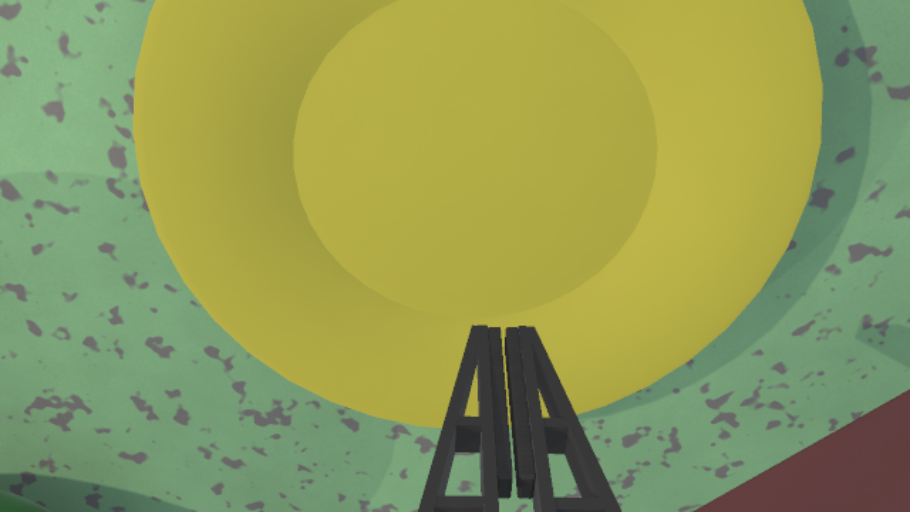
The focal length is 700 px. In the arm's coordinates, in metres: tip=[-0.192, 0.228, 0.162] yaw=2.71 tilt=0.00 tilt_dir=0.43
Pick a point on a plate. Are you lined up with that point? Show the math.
Plate: at (475, 181)
Going straight down, the gripper lands at: (487, 154)
Offset right in the image ~ -0.004 m
Offset up in the image ~ -0.008 m
Image right, in the arm's axes = (cos(yaw), sin(yaw)) = (cos(2.71), sin(2.71)) = (-0.908, 0.418)
Image up, in the arm's axes = (-sin(yaw), cos(yaw)) = (-0.418, -0.908)
Move = offset right * image right + offset up * image up = -0.004 * (-0.908, 0.418) + (-0.008) * (-0.418, -0.908) = (0.007, 0.006) m
Target = tip + move = (-0.192, 0.228) + (0.007, 0.006) = (-0.185, 0.234) m
Distance to move = sqrt(0.007**2 + 0.006**2) = 0.009 m
Lined up (within 0.02 m)? 0.009 < 0.02, so yes
